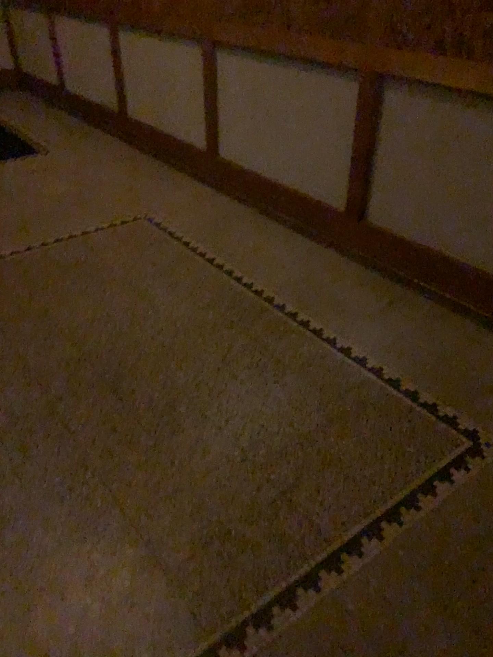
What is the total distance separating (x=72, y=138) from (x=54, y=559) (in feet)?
12.9

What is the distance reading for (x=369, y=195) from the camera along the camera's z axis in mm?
2641

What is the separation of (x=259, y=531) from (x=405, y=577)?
396 millimetres

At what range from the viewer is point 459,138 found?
7.08 ft

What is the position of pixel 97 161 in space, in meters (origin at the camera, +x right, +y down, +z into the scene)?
(-1.11, -1.20, 4.09)

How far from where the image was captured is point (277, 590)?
1.37 meters

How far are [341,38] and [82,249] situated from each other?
164 cm

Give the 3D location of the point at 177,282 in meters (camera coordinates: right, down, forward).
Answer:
(-0.33, -0.19, 2.62)

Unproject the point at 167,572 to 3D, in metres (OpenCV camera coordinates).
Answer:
(-0.20, 0.65, 1.42)

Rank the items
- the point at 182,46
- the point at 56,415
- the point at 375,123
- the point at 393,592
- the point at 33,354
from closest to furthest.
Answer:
the point at 393,592
the point at 56,415
the point at 33,354
the point at 375,123
the point at 182,46

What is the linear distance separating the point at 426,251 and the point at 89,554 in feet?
6.07

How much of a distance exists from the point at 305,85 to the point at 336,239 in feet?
2.58

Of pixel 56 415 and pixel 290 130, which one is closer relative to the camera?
pixel 56 415

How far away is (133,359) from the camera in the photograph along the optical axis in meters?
2.14

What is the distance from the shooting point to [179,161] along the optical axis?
3.94m

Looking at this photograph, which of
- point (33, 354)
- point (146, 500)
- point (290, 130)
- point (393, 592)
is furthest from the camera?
point (290, 130)

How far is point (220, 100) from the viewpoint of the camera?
3.38 metres

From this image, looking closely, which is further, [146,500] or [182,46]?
[182,46]

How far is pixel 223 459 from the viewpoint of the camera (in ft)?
5.67

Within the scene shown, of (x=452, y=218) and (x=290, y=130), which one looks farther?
(x=290, y=130)

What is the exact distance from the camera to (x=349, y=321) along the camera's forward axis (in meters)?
2.35

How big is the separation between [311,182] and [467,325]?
1.18 meters

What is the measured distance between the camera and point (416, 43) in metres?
2.14
